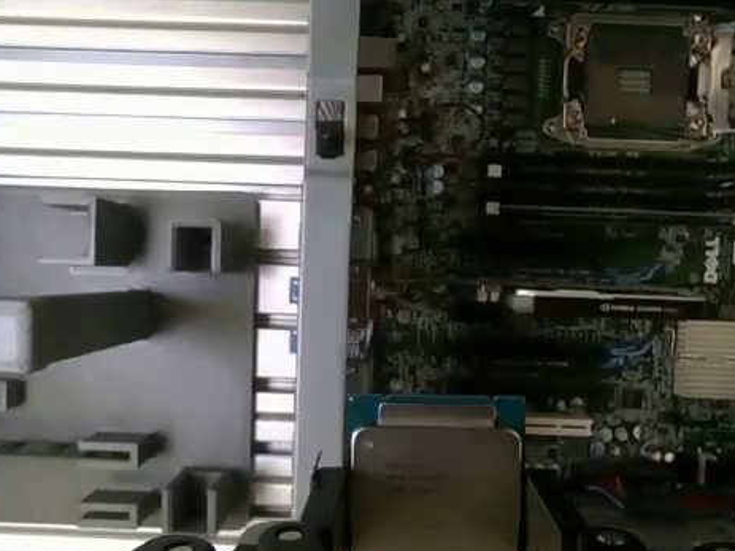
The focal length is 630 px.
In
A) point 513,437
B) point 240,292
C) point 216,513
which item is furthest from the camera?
point 240,292

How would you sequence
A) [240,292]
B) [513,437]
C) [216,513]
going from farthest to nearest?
[240,292] → [216,513] → [513,437]

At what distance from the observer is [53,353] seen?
0.874ft

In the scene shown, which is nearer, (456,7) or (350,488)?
(350,488)

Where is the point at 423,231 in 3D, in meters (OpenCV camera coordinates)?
(0.032, -0.025, 0.363)

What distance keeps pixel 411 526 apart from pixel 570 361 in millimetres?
231

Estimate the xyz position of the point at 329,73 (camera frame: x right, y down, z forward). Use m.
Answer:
(-0.013, -0.068, 0.214)

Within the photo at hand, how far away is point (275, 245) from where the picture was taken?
388mm

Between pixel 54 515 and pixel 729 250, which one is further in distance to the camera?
pixel 54 515

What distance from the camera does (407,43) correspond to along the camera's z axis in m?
0.362

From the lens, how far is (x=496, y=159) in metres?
0.359

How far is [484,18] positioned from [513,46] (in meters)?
0.024

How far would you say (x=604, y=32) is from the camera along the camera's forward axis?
1.174 ft

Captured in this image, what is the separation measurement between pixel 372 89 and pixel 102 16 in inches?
7.27

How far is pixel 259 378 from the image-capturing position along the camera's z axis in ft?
1.272

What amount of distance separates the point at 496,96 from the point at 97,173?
245 millimetres

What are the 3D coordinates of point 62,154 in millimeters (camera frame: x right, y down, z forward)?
(-188, -74, 394)

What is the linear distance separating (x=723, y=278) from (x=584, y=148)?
0.111 meters

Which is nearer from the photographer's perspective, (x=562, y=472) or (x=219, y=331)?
(x=562, y=472)

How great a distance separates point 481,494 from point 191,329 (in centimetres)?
26.8

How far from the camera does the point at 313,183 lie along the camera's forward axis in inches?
8.41

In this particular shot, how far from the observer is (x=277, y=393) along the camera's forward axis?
0.387m

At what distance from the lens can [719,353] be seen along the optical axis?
0.352 metres
